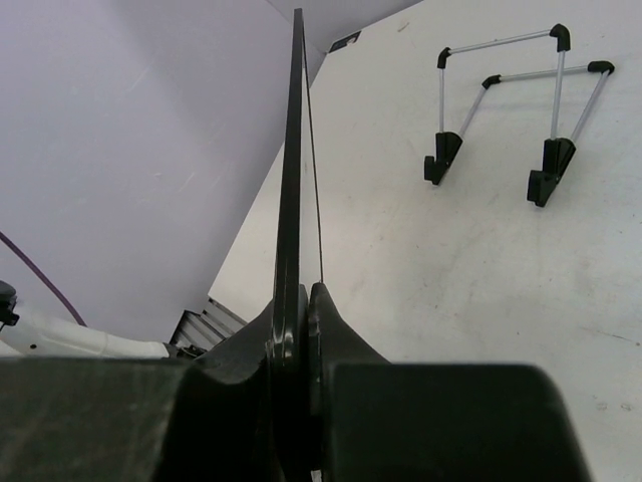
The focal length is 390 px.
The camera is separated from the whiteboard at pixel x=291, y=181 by 123 millimeters.
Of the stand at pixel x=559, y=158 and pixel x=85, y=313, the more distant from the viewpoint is pixel x=85, y=313.
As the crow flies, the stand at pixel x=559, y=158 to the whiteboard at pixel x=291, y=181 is 370 millimeters.
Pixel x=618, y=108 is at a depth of 388 millimeters.
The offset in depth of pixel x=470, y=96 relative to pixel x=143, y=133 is -272 millimeters.
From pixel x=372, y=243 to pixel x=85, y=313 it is 623 millimeters.
